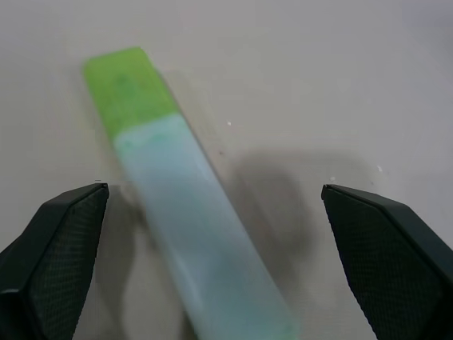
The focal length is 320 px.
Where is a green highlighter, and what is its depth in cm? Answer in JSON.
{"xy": [235, 306], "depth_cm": 8.0}
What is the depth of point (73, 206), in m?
0.07
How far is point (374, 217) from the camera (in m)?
0.07
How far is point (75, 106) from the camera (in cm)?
11.6
